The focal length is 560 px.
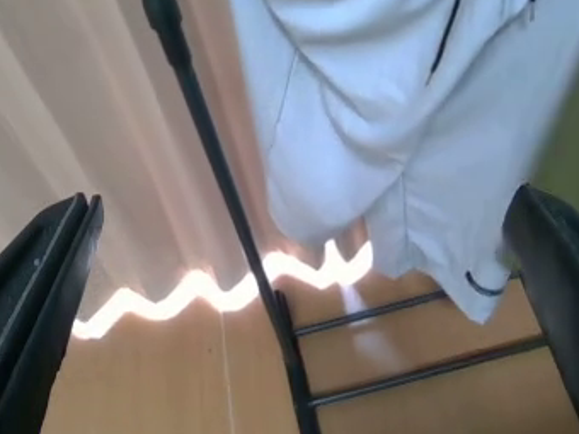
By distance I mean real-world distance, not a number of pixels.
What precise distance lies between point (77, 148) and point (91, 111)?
8.9 cm

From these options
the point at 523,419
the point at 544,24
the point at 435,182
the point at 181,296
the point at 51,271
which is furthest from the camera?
the point at 181,296

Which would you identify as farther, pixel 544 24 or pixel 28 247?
pixel 544 24

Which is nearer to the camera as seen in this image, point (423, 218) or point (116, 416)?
point (423, 218)

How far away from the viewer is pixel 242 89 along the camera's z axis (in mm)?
975

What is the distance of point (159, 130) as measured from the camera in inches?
37.47

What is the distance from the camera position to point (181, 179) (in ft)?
3.445

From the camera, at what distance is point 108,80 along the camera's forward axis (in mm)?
902

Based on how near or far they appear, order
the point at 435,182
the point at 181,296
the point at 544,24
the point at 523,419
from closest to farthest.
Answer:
1. the point at 544,24
2. the point at 435,182
3. the point at 523,419
4. the point at 181,296

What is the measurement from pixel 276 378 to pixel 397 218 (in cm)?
50.3

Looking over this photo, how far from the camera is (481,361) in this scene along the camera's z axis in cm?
108.4

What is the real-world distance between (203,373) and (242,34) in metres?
0.764

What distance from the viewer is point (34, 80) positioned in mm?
875

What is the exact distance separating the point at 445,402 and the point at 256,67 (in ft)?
2.353

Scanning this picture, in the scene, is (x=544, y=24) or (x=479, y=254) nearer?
(x=544, y=24)

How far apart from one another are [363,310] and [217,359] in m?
0.343

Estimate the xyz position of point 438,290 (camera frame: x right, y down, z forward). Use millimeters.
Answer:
(317, 159, 1206)

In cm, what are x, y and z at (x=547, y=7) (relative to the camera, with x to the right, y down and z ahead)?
(22.0, -18.0, 49.2)

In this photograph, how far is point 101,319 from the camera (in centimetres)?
134.4

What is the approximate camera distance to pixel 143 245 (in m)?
1.230

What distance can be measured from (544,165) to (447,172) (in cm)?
12.2

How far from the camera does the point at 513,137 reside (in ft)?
2.003

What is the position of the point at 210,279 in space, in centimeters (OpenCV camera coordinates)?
(-19.4, 15.3, 132.5)
